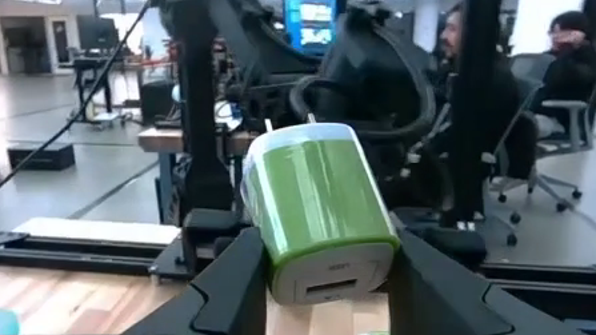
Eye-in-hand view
Input: What is the depth value of the small green-and-white plastic charger cube @ (x=316, y=224)? Tell me briefly.
Output: The depth is 9.1 centimetres.
Input: How distant is the point at (x=355, y=182) from the small green-and-white plastic charger cube @ (x=316, y=224)? Tell me briefly.
Output: It's about 1.4 centimetres.
Input: What's the range from the camera to the point at (x=355, y=182)? Tell me briefly.
Output: It's 9.8 centimetres away.
Input: So how far away from us is the point at (x=536, y=226) in this picture? Tell me briefly.
Output: Roughly 272.6 centimetres.
